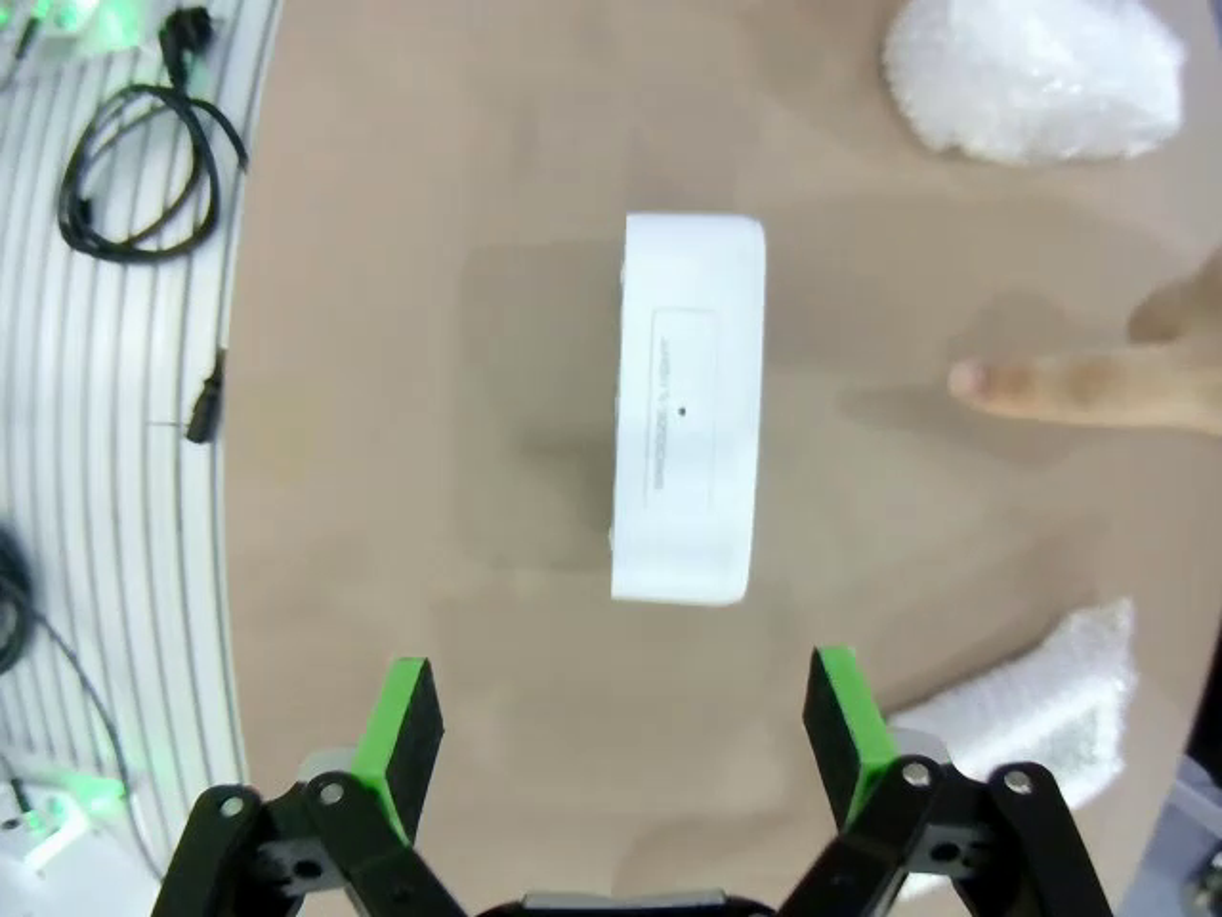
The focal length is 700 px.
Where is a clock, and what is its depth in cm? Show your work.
Position in the image: (688, 402)
Edges: (681, 602), (696, 214)
Size in the image = √((696 − 681)² + (602 − 214)²) = 388 px
Physical size ≈ 13.2 cm
Distance = focal length × physical size ÷ size in the image = 700 × 13.2 ÷ 388 = 23.8 cm
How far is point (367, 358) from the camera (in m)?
0.285
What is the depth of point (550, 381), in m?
0.290
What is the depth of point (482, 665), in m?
0.303
